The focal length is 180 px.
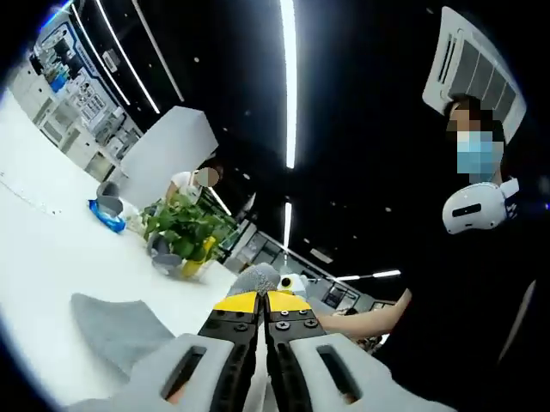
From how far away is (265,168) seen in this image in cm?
406.3

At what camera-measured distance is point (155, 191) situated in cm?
297.1

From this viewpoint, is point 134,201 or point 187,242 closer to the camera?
point 187,242

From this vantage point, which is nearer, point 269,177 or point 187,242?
point 187,242

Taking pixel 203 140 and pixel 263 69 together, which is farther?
pixel 203 140

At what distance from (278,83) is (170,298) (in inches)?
105.44

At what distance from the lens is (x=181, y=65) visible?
2437 mm

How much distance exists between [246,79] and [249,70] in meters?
0.185

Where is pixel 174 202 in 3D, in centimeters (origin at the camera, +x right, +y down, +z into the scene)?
(-43.4, -3.2, 76.3)

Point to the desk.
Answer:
(43, 249)

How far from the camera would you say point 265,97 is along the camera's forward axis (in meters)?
2.447

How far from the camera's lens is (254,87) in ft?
7.765

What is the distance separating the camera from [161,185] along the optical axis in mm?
3045

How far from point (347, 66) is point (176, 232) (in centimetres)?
215.5

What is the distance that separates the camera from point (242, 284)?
13.2 cm

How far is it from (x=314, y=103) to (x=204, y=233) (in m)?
2.196

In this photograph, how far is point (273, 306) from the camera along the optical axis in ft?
0.285

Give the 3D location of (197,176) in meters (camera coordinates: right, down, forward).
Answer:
(-0.685, -0.314, 1.633)
